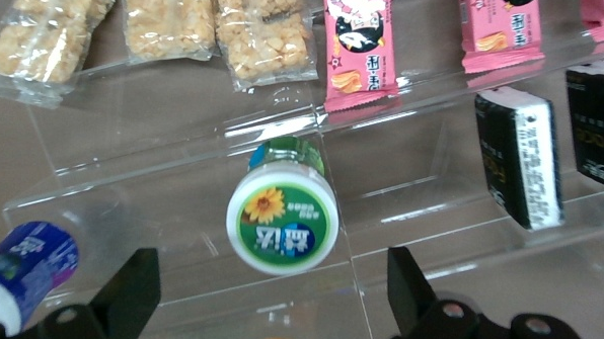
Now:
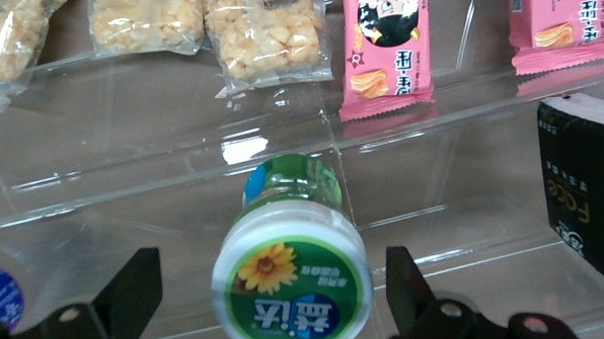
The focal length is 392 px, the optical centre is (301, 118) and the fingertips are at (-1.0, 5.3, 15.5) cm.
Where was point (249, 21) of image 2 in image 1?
[251, 34]
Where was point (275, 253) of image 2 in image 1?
[269, 194]
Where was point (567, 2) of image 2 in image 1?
[500, 16]
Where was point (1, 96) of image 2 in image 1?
[55, 95]
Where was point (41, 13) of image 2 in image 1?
[85, 29]
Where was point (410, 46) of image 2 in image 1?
[378, 51]
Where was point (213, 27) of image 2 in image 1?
[222, 38]
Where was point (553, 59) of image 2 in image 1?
[495, 60]
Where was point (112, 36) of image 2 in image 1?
[143, 47]
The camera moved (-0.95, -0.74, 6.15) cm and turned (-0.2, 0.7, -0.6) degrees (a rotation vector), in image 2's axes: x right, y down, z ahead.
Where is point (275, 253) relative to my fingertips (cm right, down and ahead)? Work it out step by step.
Match in image 1: (269, 194)
Lens distortion: small
Corrected for the turn = (269, 194) rotated by (0.2, -0.7, 0.6) degrees = (263, 192)
Shift in y = 192 - 253 = -61 px
Pixels from centre = 192 - 118 = 74 px
Depth = (focal length * move down - pixels from centre * move ahead) / shift = (392 * (-0.74) - 74 * 6.15) / (-61) = (-290.08 - 455.1) / (-61) = -745.18 / (-61) = 12.2 cm
Right of the camera = (x - centre x) * depth / focal length = (275 - 301) * 12.2 / 392 = -0.8 cm
Down from the camera = (y - centre y) * depth / focal length = (253 - 118) * 12.2 / 392 = 4.2 cm
From the fingertips = (right, down, depth) - fingertips = (-0.8, 4.2, 12.2) - (-1.0, 5.3, 15.5) = (0.2, -1.1, -3.3) cm
Between the fingers? maybe
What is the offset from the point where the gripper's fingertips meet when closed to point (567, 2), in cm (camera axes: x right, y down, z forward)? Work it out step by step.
Match in image 1: (500, 16)
Lens distortion: small
Corrected for the turn = (500, 16) rotated by (0.2, -0.7, 0.6) degrees = (495, 17)
Shift in x = 495 - 567 = -72 px
Pixels from centre = 495 - 301 = 194 px
Depth = (focal length * move right - pixels from centre * move ahead) / shift = (392 * (-0.95) - 194 * 6.15) / (-72) = (-372.4 - 1193.1) / (-72) = -1565.5 / (-72) = 21.7 cm
Right of the camera ~ 14.9 cm
Down from the camera ~ -6.5 cm
From the fingertips = (right, down, depth) - fingertips = (14.9, -6.5, 21.7) - (-1.0, 5.3, 15.5) = (15.9, -11.8, 6.2) cm
Between the fingers? no
